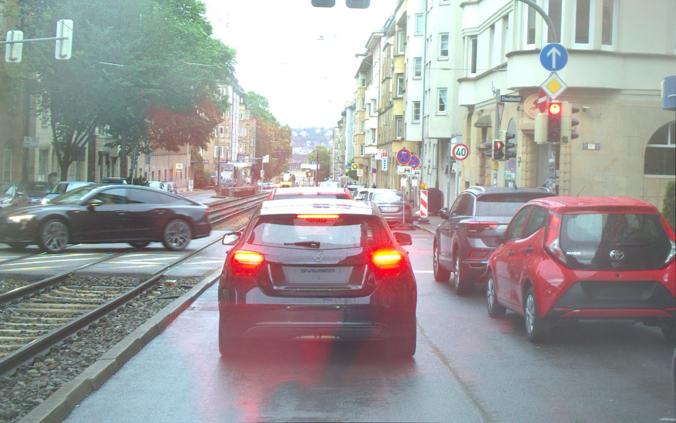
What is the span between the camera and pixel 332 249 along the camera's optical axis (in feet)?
34.1

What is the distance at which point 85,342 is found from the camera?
39.9 ft

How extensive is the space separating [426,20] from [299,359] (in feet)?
218

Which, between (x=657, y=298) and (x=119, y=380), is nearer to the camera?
(x=119, y=380)

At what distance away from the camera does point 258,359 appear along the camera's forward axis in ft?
34.7

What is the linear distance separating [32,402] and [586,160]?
99.4 feet

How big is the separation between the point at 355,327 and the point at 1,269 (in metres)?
11.2

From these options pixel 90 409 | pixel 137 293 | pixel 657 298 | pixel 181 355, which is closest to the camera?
pixel 90 409

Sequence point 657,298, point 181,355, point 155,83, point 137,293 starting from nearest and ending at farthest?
point 181,355 → point 657,298 → point 137,293 → point 155,83

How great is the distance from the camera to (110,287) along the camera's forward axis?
19145 mm

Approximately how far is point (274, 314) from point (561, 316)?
3.02 m

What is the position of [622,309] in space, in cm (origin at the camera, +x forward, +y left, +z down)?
(1173, -279, 99)

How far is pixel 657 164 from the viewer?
41.8 meters

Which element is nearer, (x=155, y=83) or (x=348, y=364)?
(x=348, y=364)

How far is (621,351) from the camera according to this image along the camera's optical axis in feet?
38.4

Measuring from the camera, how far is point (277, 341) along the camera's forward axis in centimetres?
1025

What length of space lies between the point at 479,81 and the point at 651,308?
3984cm

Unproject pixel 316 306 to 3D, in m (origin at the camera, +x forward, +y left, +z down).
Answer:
(10.29, 0.16, 0.84)

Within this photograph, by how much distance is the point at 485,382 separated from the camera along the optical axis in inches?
382

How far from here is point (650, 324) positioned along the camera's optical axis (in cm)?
1200

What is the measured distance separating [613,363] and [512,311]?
2.79 metres

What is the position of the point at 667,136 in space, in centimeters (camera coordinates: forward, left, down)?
(4184, -1148, -241)

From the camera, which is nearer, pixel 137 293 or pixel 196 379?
pixel 196 379
